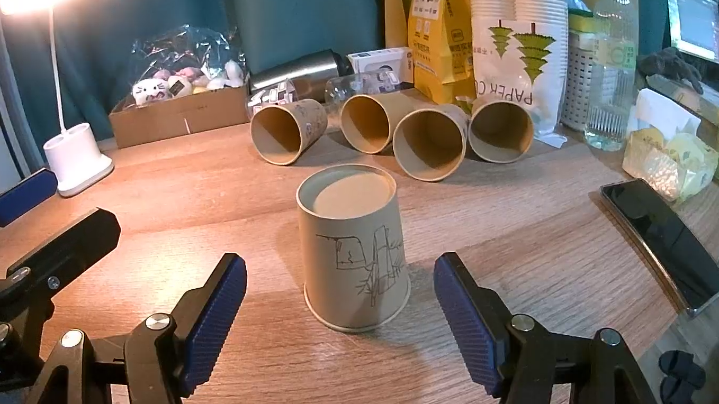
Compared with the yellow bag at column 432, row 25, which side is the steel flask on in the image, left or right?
left
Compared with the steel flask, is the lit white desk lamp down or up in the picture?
down
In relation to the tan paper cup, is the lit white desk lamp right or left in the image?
left
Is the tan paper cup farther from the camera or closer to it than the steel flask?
closer
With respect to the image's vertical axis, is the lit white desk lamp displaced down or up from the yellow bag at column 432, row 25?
down
